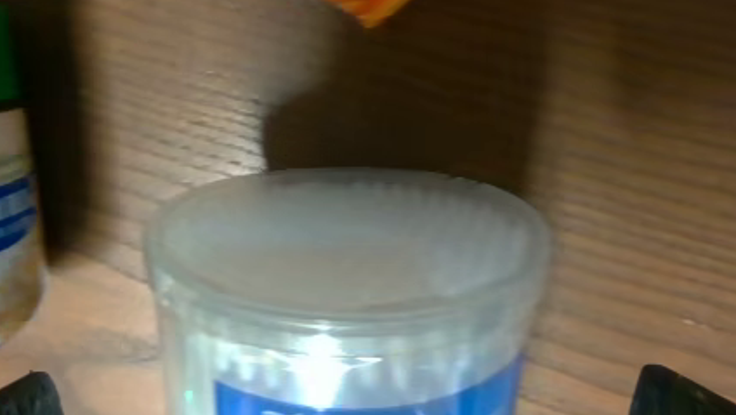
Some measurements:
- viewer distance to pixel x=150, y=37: 15.2 cm
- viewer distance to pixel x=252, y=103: 15.4 cm
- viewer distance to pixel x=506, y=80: 14.5 cm
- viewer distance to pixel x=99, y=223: 17.0 cm
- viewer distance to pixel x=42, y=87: 15.9 cm
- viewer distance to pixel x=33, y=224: 14.4 cm
